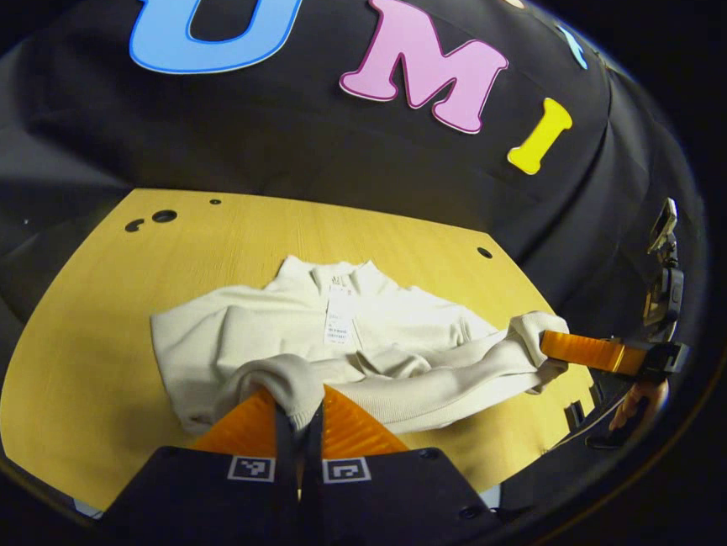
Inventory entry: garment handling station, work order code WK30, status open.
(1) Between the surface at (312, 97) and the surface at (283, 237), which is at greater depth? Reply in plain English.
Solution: The surface at (283, 237), it's more distant.
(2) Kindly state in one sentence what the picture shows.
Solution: The picture shows two orange-fingered grippers holding a cream garment over a wooden table in front of a black backdrop with colourful letters.
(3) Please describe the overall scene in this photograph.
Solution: A cream long-sleeved garment with a paper tag lies on a light wooden table, with parts of it held by orange-fingered grippers. Behind the table hangs a black cloth backdrop decorated with large colourful letters. At the right edge, a person's hand is partly visible near the second gripper.
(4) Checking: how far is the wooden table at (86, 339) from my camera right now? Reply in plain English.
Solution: I'd say 20.3 centimeters.
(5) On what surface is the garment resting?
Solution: On a wooden table
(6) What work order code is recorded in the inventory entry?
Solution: WK30
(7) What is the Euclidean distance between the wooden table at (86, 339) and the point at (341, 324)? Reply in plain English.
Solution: My estimate is 37.5 centimeters.
